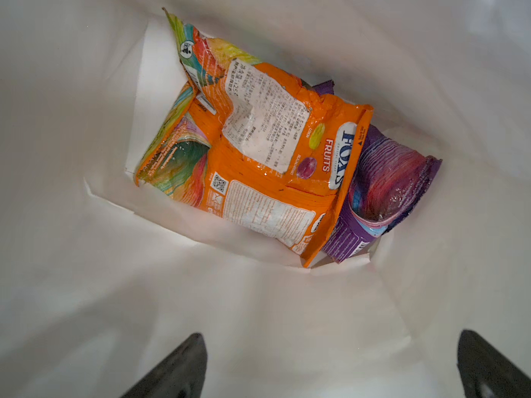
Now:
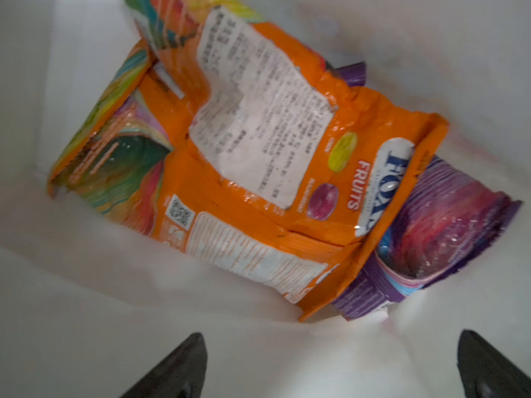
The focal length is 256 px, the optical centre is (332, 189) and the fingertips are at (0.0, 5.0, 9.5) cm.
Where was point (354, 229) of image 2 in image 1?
[328, 183]
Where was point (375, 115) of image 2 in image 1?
[334, 110]
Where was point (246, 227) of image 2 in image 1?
[260, 187]
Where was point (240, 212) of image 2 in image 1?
[255, 177]
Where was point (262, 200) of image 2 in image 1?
[268, 168]
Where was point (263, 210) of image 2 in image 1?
[269, 174]
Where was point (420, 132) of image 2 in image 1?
[359, 116]
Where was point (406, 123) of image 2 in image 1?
[351, 112]
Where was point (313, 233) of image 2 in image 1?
[301, 187]
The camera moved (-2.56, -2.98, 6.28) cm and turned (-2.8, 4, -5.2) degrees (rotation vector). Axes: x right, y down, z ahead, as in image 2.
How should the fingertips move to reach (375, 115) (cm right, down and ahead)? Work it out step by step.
In image 1: (334, 110)
Lens distortion: small
Without the rotation = (334, 110) rotated by (2.8, -4, 5.2) degrees = (324, 96)
Parallax in x = 324 - 375 = -51 px
Pixels from centre = 324 - 332 = -8 px
Depth = (focal length × move right - pixels from centre × move ahead) / parallax = (256 × (-2.56) - (-8) × 6.28) / (-51) = (-655.36 - (-50.24)) / (-51) = -605.12 / (-51) = 11.9 cm
Right of the camera ≈ 2.0 cm
Down from the camera ≈ -3.2 cm
From the fingertips = (right, down, depth) - fingertips = (2.0, -3.2, 11.9) - (0.0, 5.0, 9.5) = (2.0, -8.2, 2.4) cm
Is that point where the fingertips would close? no
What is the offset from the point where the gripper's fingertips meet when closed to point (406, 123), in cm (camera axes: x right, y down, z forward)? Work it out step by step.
In image 1: (351, 112)
Lens distortion: small
Without the rotation = (351, 112) rotated by (2.8, -4, 5.2) degrees = (341, 100)
Parallax in x = 341 - 406 = -65 px
Pixels from centre = 341 - 332 = 9 px
Depth = (focal length × move right - pixels from centre × move ahead) / parallax = (256 × (-2.56) - 9 × 6.28) / (-65) = (-655.36 - 56.52) / (-65) = -711.88 / (-65) = 11.0 cm
Right of the camera = (x - centre x) × depth / focal length = (406 - 332) × 11.0 / 256 = 3.2 cm
Down from the camera = (y - centre y) × depth / focal length = (123 - 189) × 11.0 / 256 = -2.8 cm
From the fingertips = (right, down, depth) - fingertips = (3.2, -2.8, 11.0) - (0.0, 5.0, 9.5) = (3.2, -7.8, 1.5) cm
Is that point where the fingertips would close? no
